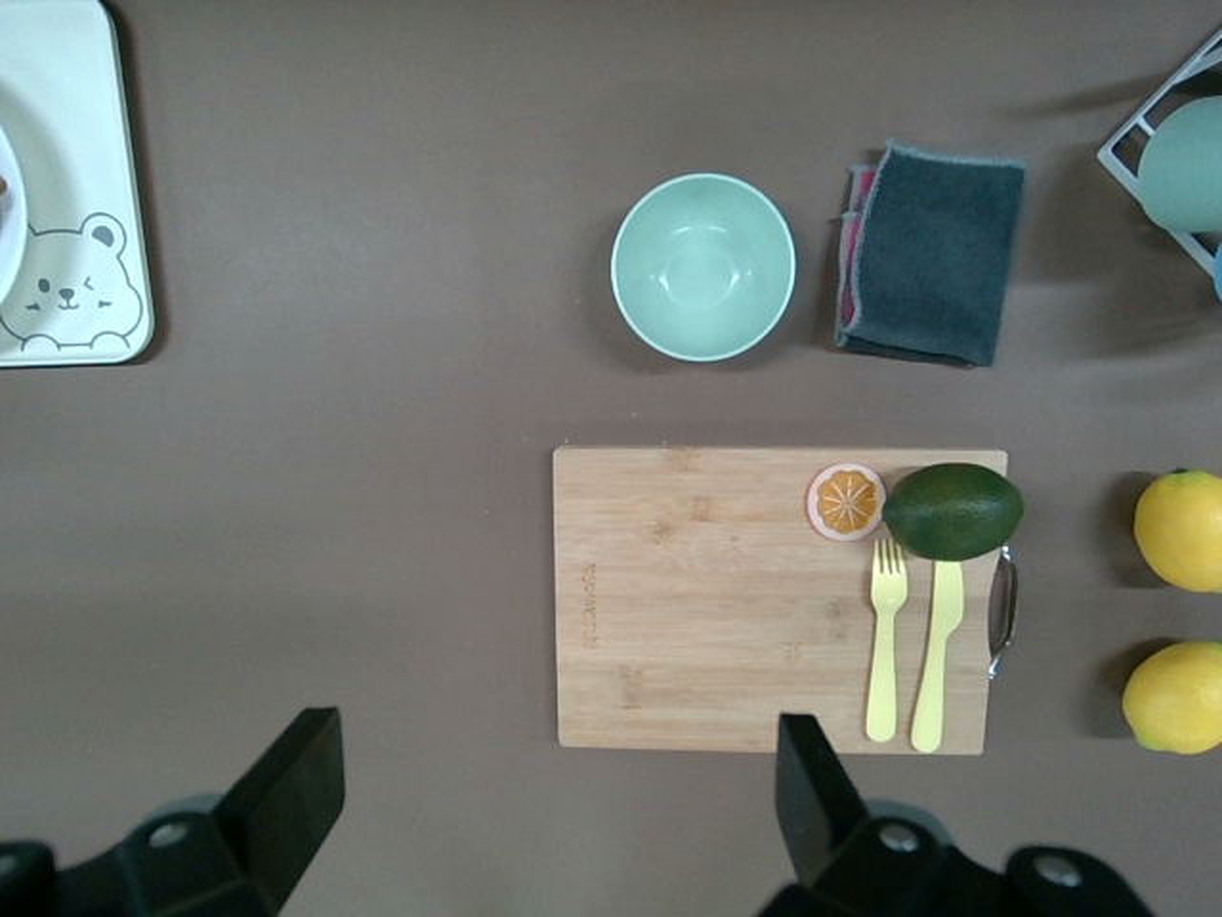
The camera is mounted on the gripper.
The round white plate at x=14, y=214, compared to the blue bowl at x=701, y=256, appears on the left side in the image.
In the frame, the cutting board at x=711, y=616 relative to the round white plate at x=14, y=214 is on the right.
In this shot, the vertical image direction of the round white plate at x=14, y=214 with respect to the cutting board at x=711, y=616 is up.
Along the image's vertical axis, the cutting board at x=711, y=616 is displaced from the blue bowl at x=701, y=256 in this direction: down.
